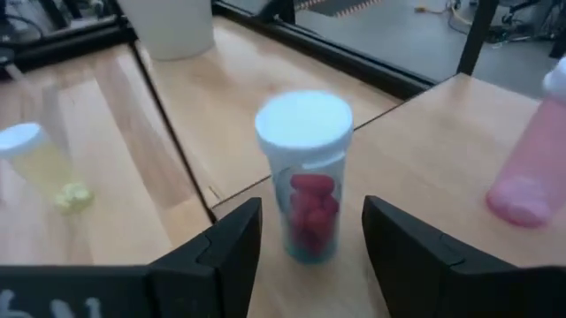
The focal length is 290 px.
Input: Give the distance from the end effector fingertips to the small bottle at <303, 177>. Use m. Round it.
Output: 0.04m.
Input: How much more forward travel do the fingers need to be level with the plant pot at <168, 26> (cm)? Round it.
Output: 29cm.
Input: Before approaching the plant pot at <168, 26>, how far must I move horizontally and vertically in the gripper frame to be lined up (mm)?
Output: 159mm to the left, 89mm up.
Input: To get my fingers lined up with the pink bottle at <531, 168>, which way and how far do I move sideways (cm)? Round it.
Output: 8cm to the right.
